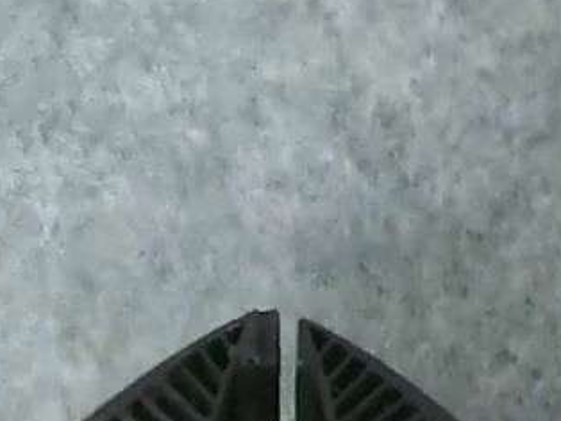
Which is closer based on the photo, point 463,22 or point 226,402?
point 226,402

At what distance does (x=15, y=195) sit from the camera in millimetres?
163

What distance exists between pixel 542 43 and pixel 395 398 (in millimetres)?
81

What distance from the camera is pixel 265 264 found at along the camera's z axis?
0.500 feet

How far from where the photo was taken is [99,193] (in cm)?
16.0

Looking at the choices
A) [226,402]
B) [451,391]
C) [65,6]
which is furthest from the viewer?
[65,6]

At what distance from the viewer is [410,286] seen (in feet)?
0.48

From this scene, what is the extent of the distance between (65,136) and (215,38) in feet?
0.12

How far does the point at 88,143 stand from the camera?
6.41 inches

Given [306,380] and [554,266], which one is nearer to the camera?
[306,380]

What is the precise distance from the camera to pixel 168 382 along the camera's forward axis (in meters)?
0.11

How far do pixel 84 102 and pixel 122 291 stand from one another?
0.04 meters

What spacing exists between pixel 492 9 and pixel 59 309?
0.10 meters

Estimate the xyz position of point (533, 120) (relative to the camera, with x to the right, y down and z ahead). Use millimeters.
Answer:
(48, -17, 150)

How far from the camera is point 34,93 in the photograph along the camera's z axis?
6.57 inches

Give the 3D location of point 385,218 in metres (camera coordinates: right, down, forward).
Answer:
(0.020, 0.002, 0.151)

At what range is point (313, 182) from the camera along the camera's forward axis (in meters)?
0.15

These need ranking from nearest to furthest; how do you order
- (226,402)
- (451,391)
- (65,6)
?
(226,402) < (451,391) < (65,6)

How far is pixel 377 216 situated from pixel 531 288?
31 mm

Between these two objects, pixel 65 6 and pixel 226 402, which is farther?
pixel 65 6

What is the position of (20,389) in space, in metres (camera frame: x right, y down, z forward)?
(-0.048, 0.033, 0.154)

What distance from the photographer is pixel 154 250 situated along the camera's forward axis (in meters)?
0.16

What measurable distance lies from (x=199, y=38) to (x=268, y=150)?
0.03 meters
